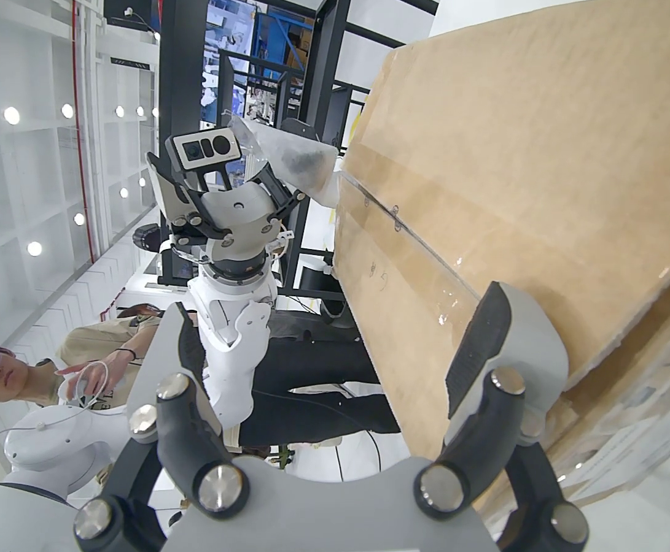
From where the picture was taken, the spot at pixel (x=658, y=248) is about 70 mm away.
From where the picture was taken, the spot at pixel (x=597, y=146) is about 89 mm away.
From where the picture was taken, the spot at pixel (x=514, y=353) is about 75 mm away.
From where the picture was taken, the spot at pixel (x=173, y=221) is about 220 mm away.
